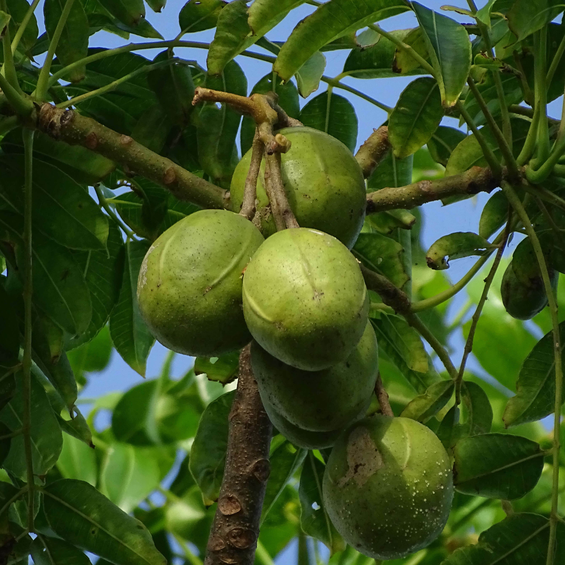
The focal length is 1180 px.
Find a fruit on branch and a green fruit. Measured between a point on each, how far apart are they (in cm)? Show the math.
Fruit on branch: pixel (305, 299), depth ≈ 52.9 cm
Green fruit: pixel (198, 283), depth ≈ 55.8 cm
Difference across the image ≈ 5.0 cm
Depth difference = 55.8 - 52.9 = 2.9 cm
Straight-line distance = √(difference across the image² + depth difference²) = √(5.0² + 2.9²) = 5.8 cm
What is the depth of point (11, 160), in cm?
75.1
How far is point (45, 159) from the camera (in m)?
0.751
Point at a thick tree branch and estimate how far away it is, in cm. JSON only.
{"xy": [128, 154], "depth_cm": 68.6}
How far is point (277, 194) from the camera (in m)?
0.586
